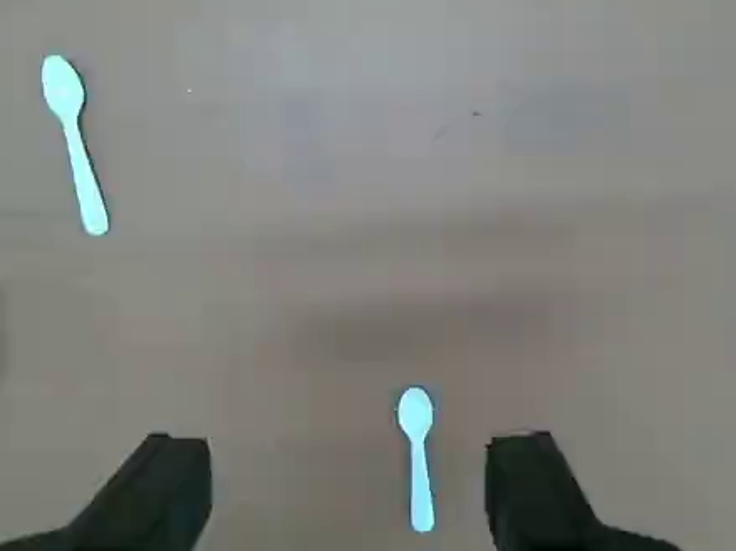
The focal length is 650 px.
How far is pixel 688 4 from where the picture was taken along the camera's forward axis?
21.25 inches

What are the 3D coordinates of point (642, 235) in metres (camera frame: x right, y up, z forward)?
(0.255, 0.037, 0.588)

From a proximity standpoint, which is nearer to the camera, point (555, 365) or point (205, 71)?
point (205, 71)

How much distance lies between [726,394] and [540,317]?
204 millimetres

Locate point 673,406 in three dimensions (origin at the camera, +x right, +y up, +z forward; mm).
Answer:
(299, -128, 627)

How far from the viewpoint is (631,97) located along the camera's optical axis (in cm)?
56.0

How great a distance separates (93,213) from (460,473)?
1.400ft

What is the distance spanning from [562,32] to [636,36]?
0.07 metres

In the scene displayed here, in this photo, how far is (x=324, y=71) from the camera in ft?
1.84

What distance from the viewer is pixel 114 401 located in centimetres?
63.7

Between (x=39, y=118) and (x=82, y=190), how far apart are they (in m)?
0.07

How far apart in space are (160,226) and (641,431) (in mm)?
501

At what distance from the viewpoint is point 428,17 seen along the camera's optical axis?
1.798 ft

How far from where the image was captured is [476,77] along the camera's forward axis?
1.834 ft

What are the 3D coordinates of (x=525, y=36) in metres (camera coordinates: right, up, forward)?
(0.138, 0.209, 0.550)

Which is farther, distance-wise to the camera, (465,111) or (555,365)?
(555,365)

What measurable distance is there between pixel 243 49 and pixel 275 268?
7.76 inches

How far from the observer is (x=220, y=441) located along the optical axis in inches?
25.42

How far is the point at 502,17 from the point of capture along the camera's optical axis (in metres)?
0.55

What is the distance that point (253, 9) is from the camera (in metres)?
0.55

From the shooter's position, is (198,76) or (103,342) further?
(103,342)
